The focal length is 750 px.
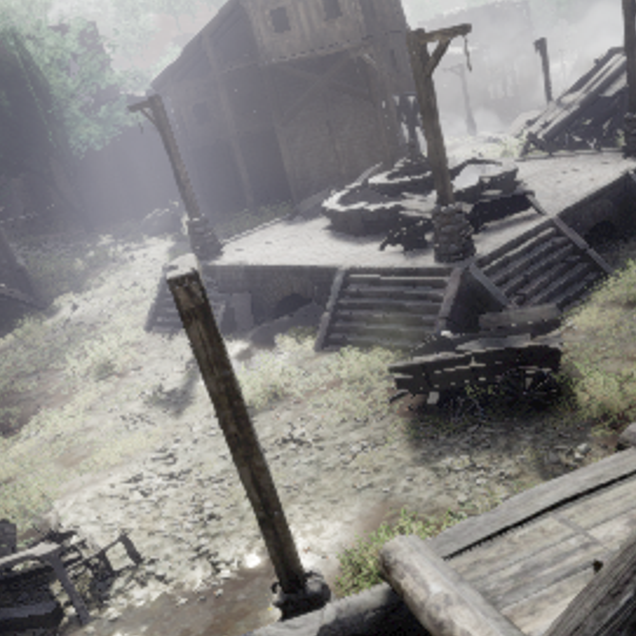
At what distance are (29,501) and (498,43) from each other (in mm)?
80739

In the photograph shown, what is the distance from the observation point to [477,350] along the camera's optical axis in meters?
13.1

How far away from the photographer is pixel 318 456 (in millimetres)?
13587

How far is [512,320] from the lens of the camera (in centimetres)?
1450

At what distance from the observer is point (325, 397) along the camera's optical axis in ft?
52.3

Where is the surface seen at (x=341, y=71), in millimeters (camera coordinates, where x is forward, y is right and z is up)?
(38714, 1418, 11445)

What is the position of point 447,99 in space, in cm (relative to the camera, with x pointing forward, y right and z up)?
(7589, 1288, 2042)

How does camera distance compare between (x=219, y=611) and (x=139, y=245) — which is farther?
(x=139, y=245)

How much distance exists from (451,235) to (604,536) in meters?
13.4

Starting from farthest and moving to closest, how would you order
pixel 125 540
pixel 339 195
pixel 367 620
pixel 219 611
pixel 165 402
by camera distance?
1. pixel 339 195
2. pixel 165 402
3. pixel 125 540
4. pixel 219 611
5. pixel 367 620

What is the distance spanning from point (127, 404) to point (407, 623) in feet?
47.6

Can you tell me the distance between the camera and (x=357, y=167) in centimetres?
3974

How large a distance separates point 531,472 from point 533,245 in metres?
8.49

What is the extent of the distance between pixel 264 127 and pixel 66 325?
17636 millimetres

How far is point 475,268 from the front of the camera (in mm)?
16775

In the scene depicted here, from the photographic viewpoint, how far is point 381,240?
21.7 m

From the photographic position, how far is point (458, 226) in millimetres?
17624

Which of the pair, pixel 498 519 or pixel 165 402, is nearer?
pixel 498 519

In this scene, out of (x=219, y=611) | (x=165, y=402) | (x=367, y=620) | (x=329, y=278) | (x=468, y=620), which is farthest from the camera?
(x=329, y=278)

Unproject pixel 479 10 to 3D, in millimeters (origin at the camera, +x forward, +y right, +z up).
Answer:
(84305, 17641, 31651)

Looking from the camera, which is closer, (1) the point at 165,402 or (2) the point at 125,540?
(2) the point at 125,540

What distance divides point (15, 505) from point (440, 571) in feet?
39.9

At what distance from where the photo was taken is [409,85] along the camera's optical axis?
129 ft
